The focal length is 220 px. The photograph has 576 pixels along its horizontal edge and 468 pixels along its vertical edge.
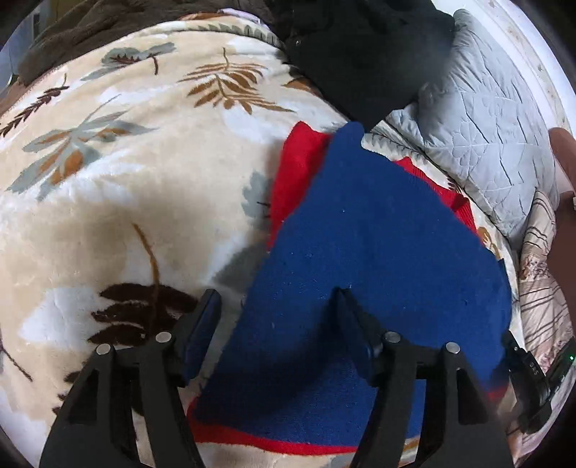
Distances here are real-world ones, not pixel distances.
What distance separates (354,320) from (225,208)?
0.10 m

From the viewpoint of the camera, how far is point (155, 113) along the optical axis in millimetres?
152

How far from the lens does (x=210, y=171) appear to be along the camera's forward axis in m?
0.15

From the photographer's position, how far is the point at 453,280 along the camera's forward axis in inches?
5.35

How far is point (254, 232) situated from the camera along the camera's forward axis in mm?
141

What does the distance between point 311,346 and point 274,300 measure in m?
0.03

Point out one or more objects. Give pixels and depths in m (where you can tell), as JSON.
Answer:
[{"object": "grey quilted pillow", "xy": [482, 119]}, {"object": "black garment", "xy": [364, 54], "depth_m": 0.204}, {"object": "brown blanket", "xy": [72, 32]}, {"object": "cream leaf-patterned blanket", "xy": [126, 162], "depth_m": 0.123}]

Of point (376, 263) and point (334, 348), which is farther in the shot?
point (376, 263)

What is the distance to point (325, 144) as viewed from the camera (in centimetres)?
16.4

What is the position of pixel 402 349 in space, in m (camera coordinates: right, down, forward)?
(0.046, 0.042, 0.063)

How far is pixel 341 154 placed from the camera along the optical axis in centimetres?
15.7

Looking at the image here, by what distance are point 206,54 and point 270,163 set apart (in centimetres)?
22.2

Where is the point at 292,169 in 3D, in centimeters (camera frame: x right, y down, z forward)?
(1.0, -4.4, 14.4)

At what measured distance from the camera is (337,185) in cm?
14.2

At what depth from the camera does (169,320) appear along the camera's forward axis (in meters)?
0.10

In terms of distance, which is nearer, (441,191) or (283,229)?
(283,229)

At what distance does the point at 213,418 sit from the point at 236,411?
0.039 feet

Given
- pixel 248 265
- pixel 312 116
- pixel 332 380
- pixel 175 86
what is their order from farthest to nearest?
pixel 312 116 → pixel 175 86 → pixel 248 265 → pixel 332 380
